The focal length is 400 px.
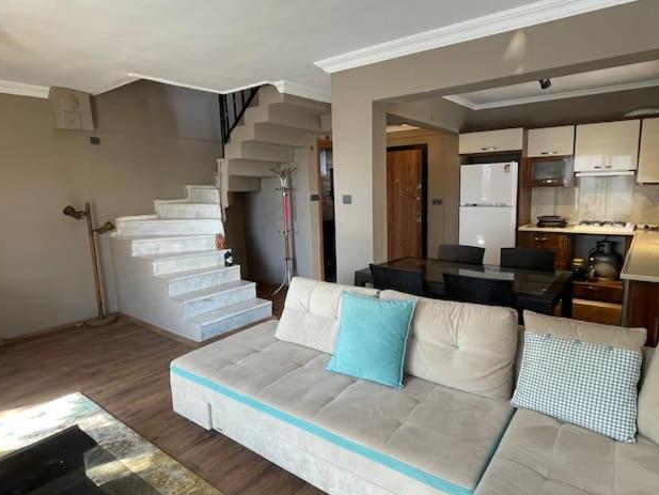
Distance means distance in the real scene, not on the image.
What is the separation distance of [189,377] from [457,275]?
1.88 metres

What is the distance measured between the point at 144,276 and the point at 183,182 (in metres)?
1.67

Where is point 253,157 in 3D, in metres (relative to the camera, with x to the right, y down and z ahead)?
(-0.99, -1.20, 5.41)

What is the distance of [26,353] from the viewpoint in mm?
4041

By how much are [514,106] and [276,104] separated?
319 cm

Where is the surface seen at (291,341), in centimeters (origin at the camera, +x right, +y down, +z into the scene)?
(-24, 62, 268)

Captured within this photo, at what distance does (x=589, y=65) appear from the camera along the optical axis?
8.05 feet

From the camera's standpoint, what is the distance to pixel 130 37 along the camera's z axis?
304 centimetres

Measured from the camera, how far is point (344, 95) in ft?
11.8

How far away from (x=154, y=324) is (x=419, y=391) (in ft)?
11.4

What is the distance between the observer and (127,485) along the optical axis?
1.76 meters

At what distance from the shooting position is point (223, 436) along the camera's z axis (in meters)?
2.47

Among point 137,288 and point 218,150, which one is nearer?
point 137,288

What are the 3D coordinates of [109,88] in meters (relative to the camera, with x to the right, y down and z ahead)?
(-2.33, -1.70, 4.43)

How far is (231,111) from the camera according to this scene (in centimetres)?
594

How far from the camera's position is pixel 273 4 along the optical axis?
2.46 m

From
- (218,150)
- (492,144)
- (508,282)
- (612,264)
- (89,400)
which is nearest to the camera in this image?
(508,282)

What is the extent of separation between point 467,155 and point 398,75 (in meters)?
2.51

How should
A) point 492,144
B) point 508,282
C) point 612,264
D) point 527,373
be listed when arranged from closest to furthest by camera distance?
1. point 527,373
2. point 508,282
3. point 612,264
4. point 492,144

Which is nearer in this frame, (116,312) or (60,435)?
(60,435)

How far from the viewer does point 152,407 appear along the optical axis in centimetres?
288

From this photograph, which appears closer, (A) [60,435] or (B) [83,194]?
(A) [60,435]

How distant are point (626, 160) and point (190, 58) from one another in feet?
15.3
